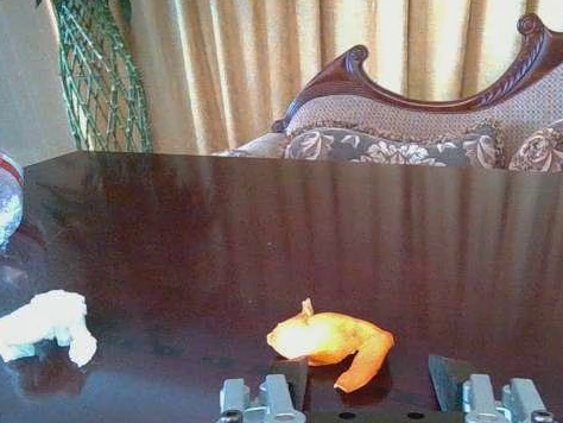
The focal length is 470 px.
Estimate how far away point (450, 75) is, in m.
2.021
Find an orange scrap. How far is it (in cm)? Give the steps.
Pixel: (330, 339)
Edges: (291, 317), (379, 370)
Apparent size = sqrt((379 - 291)^2 + (370 - 317)^2) = 103 px
Real size: about 5.1 cm
Distance = focal length * real size / apparent size = 470 * 5.1 / 103 = 23.3 cm
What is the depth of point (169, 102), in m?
2.462
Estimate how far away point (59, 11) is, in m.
1.645
